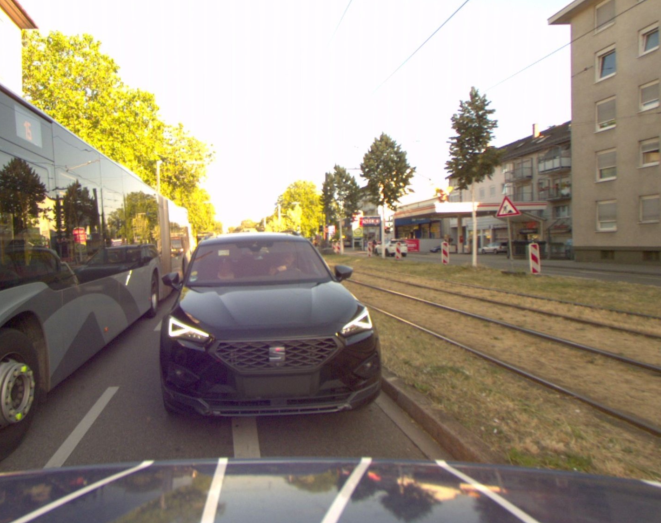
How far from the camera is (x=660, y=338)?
8.21 m

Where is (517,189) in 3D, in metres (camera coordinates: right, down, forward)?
(21.34, -8.88, 59.21)

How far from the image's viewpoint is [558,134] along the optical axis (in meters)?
55.4

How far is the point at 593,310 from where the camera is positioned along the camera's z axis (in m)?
11.0

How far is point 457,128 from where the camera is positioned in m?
18.9

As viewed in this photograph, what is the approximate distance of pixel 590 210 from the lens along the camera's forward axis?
28.1 m

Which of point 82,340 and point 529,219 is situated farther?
point 529,219

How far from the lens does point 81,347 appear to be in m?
4.05

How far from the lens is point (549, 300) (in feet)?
40.5

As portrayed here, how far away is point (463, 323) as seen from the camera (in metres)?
8.89

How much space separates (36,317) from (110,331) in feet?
7.27

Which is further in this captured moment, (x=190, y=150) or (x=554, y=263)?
(x=190, y=150)

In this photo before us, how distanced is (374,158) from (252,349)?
27.0 meters

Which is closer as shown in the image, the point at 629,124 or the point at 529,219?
the point at 629,124

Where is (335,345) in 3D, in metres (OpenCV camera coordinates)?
(-0.02, 0.61, 3.22)

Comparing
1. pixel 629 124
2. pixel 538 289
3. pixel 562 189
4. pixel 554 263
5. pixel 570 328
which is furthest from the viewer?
pixel 562 189

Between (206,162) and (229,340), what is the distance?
45929mm

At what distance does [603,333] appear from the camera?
336 inches

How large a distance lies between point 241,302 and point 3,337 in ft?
6.75

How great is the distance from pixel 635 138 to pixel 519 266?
8012 millimetres

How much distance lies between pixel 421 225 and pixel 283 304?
82199mm

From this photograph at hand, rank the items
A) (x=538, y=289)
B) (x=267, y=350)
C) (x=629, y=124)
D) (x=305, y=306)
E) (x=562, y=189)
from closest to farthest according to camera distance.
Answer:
(x=267, y=350), (x=305, y=306), (x=538, y=289), (x=629, y=124), (x=562, y=189)

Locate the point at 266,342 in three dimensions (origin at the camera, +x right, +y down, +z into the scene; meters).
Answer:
(-0.51, 0.60, 3.13)
